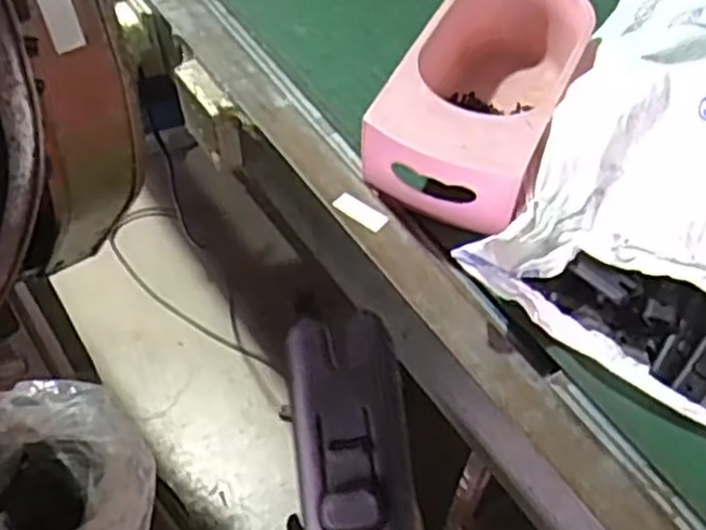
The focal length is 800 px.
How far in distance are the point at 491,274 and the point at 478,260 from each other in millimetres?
23

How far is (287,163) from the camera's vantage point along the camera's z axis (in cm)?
76.2

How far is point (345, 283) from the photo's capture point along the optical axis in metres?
0.78

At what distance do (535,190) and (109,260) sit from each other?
3.944ft

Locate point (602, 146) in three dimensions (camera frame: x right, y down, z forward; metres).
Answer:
(0.202, -0.096, 0.638)

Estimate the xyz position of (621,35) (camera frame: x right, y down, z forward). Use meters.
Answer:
(0.266, -0.228, 0.786)

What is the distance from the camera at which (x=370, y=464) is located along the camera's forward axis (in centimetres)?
18.1

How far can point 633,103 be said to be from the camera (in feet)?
2.06

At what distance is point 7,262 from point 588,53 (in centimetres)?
69.1

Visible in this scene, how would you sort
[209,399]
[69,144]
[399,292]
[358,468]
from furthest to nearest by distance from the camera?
1. [209,399]
2. [399,292]
3. [69,144]
4. [358,468]

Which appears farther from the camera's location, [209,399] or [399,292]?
[209,399]

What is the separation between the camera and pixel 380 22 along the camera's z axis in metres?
0.91

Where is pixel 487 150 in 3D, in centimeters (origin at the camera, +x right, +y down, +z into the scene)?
(11.1, -9.4, 65.7)

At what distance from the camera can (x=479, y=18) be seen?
0.83 meters

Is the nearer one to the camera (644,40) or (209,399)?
(644,40)

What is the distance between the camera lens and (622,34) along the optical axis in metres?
0.79

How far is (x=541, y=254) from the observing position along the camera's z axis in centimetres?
65.0

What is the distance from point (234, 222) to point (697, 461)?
125.7 centimetres

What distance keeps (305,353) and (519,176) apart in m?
0.50

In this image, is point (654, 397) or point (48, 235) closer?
point (654, 397)

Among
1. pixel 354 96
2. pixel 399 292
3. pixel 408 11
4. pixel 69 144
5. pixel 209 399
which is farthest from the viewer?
pixel 209 399

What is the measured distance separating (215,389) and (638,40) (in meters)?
1.01

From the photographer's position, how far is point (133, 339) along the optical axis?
156.3cm
